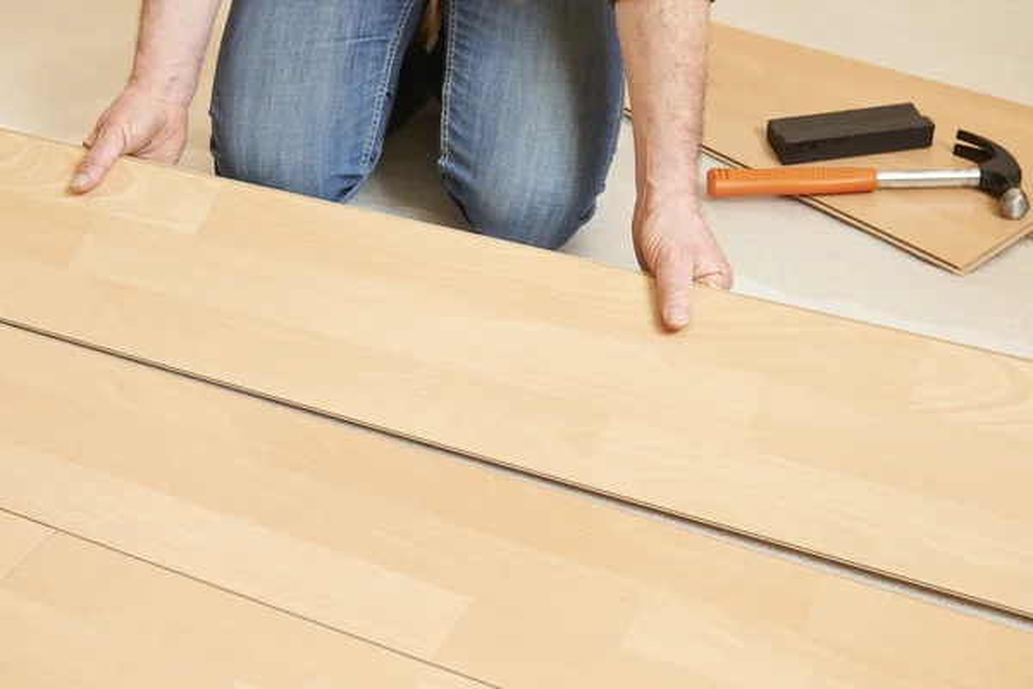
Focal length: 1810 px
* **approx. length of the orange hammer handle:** 0.17 meters
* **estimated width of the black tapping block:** 0.05 meters
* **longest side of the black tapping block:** 0.17 meters
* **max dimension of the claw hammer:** 0.31 meters
